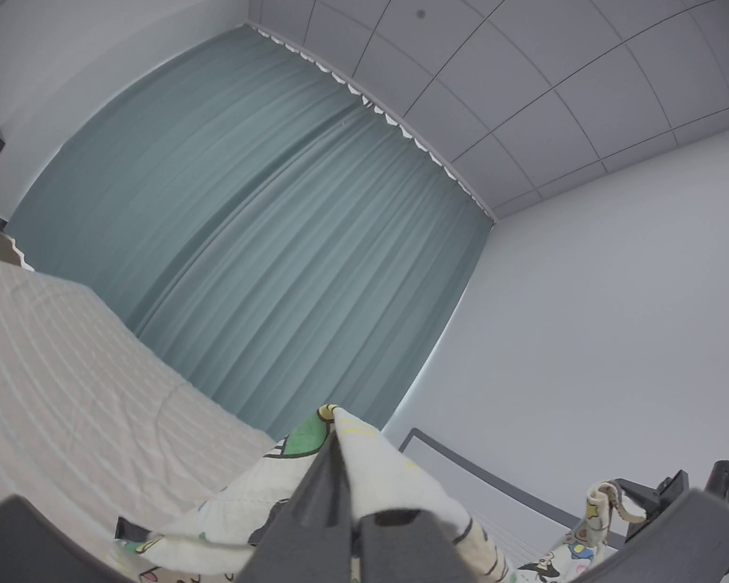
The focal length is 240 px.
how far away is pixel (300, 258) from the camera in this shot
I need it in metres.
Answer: Depth: 1.52 m.
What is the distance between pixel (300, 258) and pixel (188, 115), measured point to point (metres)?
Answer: ~1.44 m
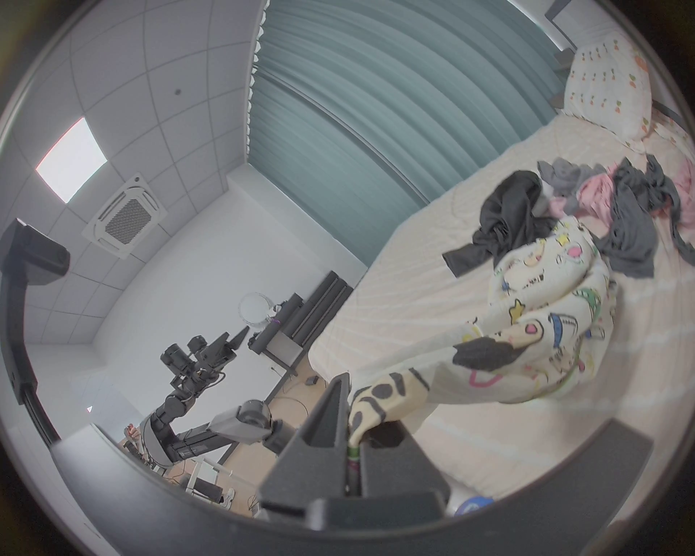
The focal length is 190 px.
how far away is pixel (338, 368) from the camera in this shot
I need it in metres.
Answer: Depth: 0.74 m.
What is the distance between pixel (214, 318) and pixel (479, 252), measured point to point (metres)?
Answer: ~3.16 m
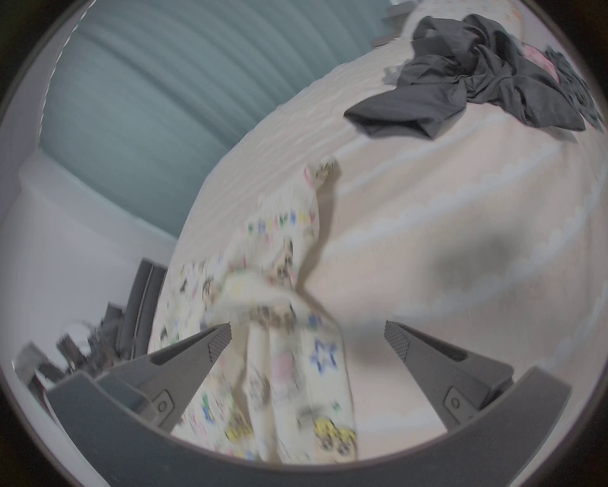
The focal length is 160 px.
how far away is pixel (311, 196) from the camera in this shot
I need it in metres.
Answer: Depth: 0.16 m.
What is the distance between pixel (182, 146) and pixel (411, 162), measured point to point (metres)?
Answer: ~1.66 m
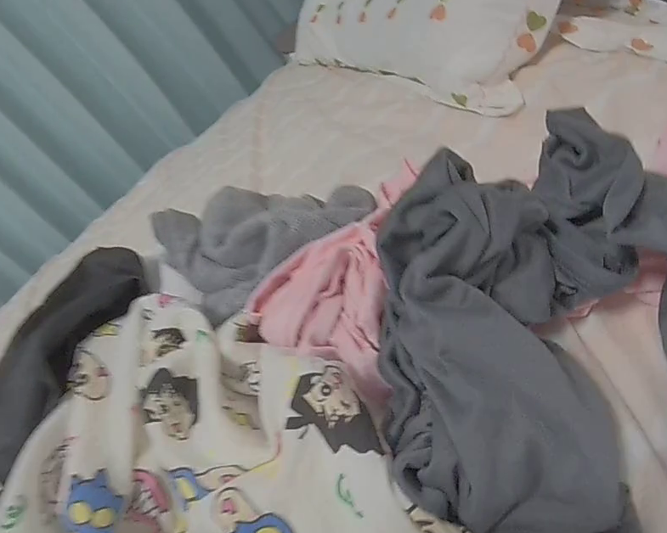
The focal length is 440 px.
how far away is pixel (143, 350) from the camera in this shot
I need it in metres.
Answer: Depth: 0.27 m.
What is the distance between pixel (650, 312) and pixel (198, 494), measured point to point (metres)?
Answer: ~0.26 m
